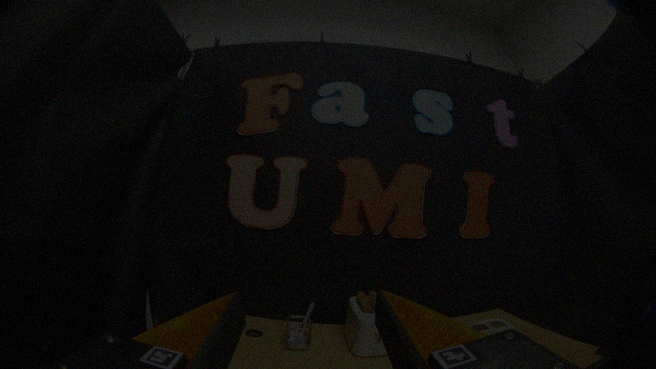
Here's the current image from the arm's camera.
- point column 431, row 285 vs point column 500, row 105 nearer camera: Point column 431, row 285
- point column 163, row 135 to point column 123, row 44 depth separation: 377 millimetres
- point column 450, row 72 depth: 1091 millimetres
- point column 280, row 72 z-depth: 1039 millimetres
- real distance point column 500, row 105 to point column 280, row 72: 1112 millimetres
